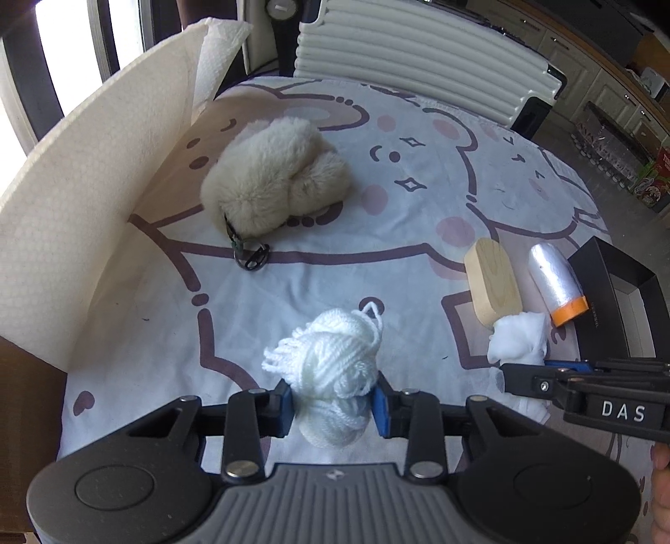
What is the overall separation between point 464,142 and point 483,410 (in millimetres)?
469

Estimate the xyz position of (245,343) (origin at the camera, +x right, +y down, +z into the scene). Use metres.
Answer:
(-0.069, 0.030, 0.235)

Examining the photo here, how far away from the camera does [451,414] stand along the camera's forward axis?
91 mm

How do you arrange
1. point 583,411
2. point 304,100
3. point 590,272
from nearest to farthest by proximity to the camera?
point 583,411, point 590,272, point 304,100

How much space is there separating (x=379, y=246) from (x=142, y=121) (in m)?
0.268

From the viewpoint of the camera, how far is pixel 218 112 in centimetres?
37.7

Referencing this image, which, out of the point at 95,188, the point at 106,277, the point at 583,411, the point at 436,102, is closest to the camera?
the point at 583,411

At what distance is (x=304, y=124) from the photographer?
10.42 inches

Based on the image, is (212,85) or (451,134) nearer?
(212,85)

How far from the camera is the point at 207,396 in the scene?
8.36 inches

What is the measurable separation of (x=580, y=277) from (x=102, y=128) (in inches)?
20.10

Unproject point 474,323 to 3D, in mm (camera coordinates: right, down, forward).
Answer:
(129, 17, 268)

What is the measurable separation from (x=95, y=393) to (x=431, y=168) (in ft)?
1.456

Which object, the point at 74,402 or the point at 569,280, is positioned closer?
the point at 74,402

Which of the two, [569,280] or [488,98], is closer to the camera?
[569,280]

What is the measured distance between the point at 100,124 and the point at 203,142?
188 millimetres

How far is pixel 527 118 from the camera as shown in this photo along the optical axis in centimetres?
44.0

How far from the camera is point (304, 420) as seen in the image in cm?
12.5

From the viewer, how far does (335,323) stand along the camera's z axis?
0.457 ft

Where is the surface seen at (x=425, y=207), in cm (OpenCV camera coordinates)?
(10.0, -10.7, 32.3)

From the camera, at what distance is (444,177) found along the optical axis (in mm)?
358

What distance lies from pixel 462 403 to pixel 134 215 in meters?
0.376

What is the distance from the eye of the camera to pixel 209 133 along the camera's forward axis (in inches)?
13.84
